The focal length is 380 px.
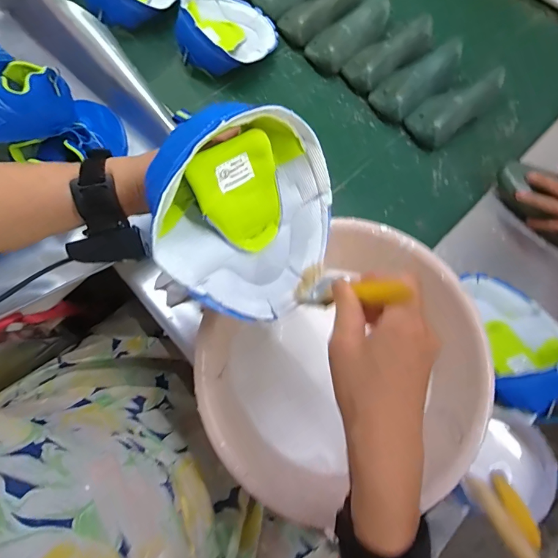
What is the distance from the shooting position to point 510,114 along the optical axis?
686 mm

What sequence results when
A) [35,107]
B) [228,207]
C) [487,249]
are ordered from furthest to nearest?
[487,249]
[35,107]
[228,207]

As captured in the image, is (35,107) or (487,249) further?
(487,249)

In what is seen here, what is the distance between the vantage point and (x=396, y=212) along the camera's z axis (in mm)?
632

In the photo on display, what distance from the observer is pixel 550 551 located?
1143 millimetres

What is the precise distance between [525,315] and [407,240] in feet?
0.757

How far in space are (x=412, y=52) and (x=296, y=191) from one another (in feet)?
1.761

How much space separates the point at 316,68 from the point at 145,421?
0.690m

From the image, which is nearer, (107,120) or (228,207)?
(228,207)

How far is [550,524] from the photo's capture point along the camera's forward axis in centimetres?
116.2

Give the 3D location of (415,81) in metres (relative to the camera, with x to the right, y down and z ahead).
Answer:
(0.255, -0.371, 0.671)

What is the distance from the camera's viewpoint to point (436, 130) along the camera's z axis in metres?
0.637

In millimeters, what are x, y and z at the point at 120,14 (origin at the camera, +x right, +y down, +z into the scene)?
(-313, -525, 731)

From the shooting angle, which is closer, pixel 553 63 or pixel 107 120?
pixel 107 120

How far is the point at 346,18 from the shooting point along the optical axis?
724 mm

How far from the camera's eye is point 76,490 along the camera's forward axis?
0.869 ft

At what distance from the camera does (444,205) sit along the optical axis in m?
0.630

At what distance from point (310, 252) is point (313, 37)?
1.943 ft

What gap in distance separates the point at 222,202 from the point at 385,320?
0.165 m

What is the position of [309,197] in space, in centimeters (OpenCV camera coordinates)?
(3.2, -8.3, 37.4)

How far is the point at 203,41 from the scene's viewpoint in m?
0.667

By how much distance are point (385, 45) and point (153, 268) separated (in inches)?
23.10

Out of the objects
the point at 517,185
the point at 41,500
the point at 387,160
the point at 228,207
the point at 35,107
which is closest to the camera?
the point at 41,500
